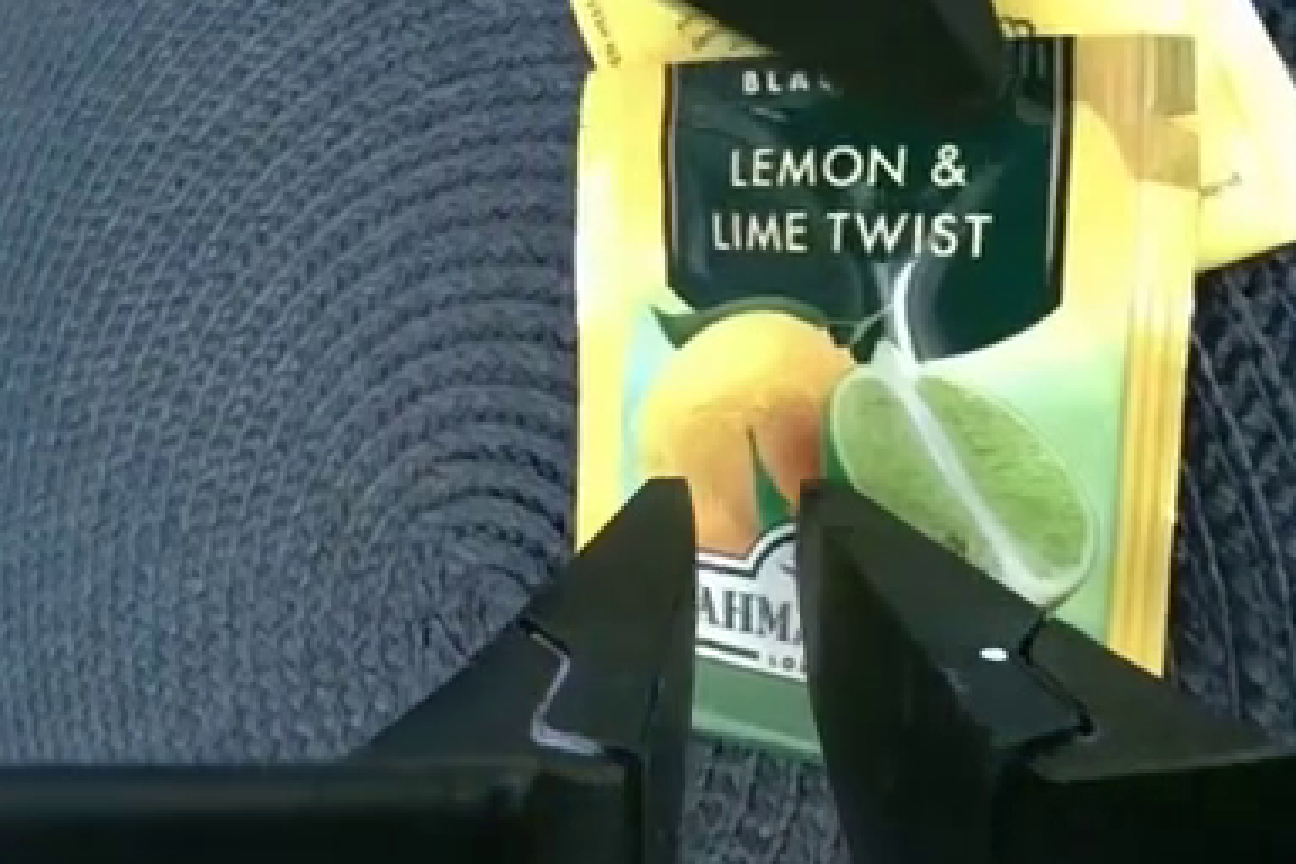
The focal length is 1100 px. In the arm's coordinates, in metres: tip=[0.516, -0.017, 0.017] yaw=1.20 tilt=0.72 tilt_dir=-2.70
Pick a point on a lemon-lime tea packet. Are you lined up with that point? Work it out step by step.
Lemon-lime tea packet: at (885, 376)
Where the gripper would land if lowered straight down: (765, 540)
Error right in the picture: about 0.014 m
Error up in the picture: about 0.016 m
Picture right, in the arm's axes = (cos(yaw), sin(yaw)) = (cos(1.20), sin(1.20)) = (0.362, 0.932)
Picture up, in the arm's axes = (-sin(yaw), cos(yaw)) = (-0.932, 0.362)
Move = error right * picture right + error up * picture up = 0.014 * (0.362, 0.932) + 0.016 * (-0.932, 0.362) = (-0.010, 0.019) m
Goal = tip + move = (0.516, -0.017) + (-0.010, 0.019) = (0.506, 0.002) m
Distance to move = sqrt((-0.010)^2 + 0.019^2) = 0.021 m
Lined up (within 0.02 m)? 0.021 >= 0.02, so no
